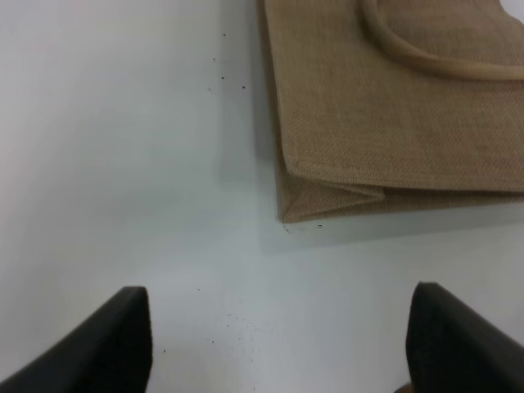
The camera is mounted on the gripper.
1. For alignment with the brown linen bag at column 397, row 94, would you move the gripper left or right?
Looks like right.
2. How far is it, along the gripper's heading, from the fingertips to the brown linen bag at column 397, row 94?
I'd say 287 millimeters.
